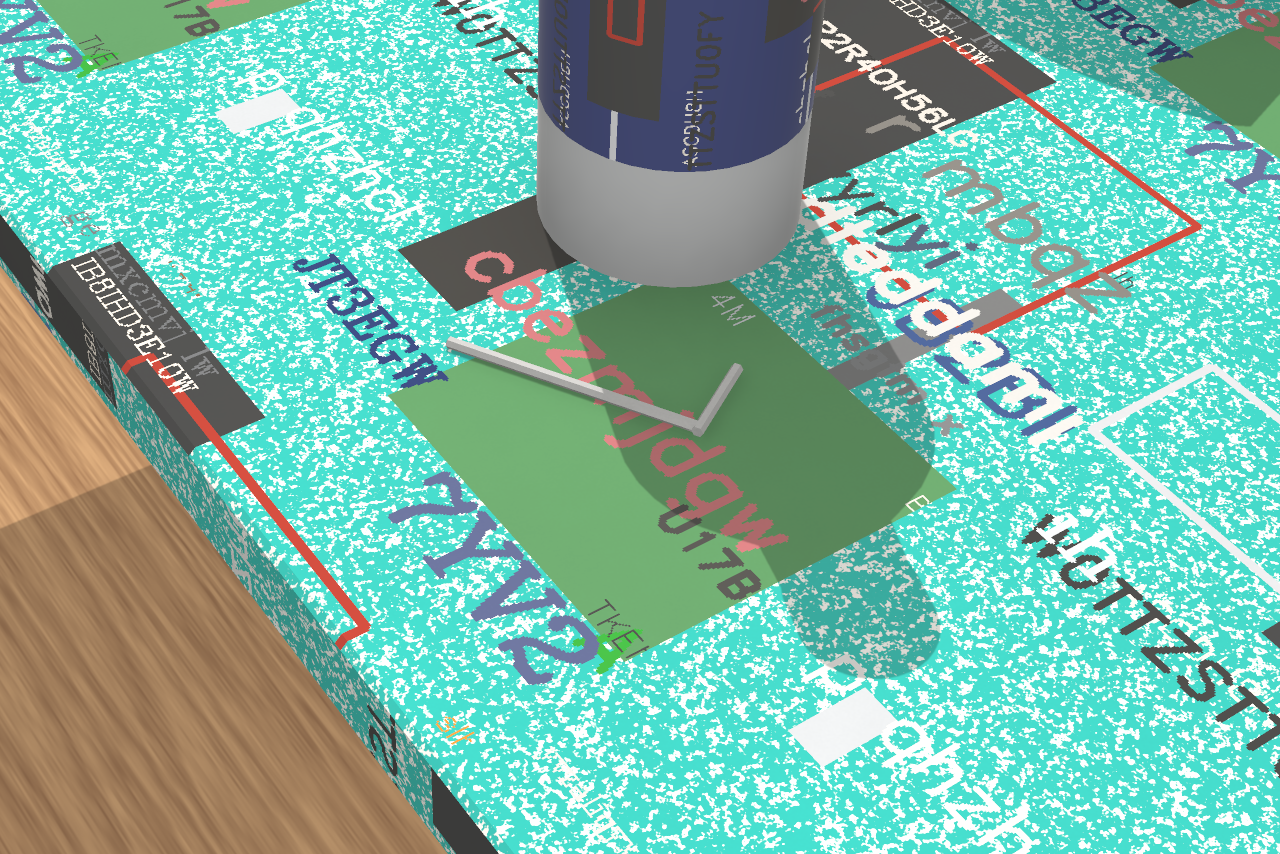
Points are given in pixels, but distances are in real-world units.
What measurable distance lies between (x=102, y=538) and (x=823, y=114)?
2.912 ft

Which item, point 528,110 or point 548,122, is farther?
point 528,110

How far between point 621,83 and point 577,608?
138mm

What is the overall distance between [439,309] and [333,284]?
0.101 feet

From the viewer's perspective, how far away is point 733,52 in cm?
56.0

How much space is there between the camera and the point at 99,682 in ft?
4.457

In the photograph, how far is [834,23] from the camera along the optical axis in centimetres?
70.8

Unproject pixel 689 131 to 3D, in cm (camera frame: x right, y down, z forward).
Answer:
(1.3, -7.7, 57.4)

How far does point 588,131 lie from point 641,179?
0.019 meters

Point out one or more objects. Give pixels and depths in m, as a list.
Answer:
- hex key (604,393): 0.575 m

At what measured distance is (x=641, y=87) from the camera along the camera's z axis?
0.566 metres

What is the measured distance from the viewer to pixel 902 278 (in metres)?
0.618

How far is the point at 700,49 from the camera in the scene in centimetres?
55.7

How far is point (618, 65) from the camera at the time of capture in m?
0.565

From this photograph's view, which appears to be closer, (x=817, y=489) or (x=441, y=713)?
(x=441, y=713)

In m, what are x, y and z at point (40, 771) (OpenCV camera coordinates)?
(-0.354, 0.204, 1.309)

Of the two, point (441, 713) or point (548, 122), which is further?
point (548, 122)

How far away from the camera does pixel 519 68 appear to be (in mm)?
682
